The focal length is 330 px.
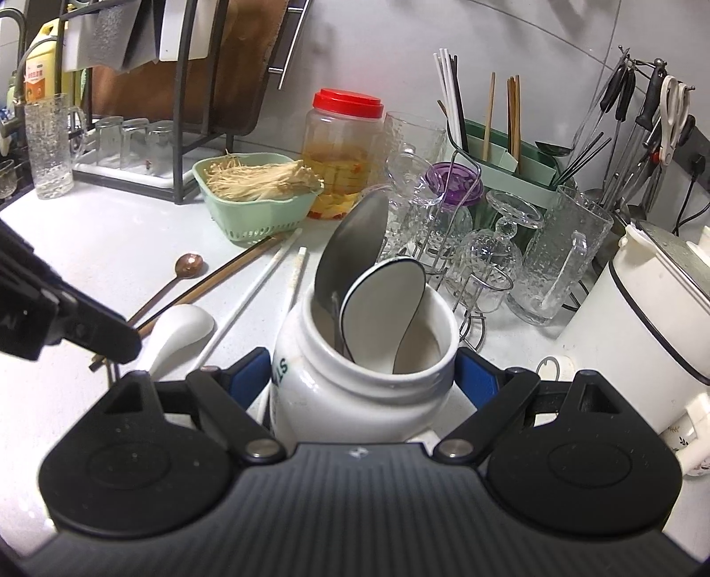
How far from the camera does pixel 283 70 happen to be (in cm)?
37.1

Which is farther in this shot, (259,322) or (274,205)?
(274,205)

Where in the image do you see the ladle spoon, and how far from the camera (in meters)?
[182,329], 0.221 meters

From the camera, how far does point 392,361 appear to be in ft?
0.46

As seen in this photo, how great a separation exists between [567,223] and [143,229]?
18.80 inches

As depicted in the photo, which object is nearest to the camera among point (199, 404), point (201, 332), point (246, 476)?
point (246, 476)

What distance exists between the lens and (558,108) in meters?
0.38

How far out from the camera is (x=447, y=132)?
363mm

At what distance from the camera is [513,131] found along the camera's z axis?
1.142 feet

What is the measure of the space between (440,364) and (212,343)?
0.20 m

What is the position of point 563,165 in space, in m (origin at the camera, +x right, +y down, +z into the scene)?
(0.288, -0.155, 0.380)

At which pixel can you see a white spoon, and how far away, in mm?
(382,306), 127 mm

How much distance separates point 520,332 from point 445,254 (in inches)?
5.18

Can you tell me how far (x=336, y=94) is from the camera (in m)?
0.36

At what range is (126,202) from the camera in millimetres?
365

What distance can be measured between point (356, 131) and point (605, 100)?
351 mm

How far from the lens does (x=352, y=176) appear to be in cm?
41.5

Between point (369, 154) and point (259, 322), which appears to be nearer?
point (259, 322)

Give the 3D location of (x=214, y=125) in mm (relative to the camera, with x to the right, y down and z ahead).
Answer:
(-207, -213, 402)
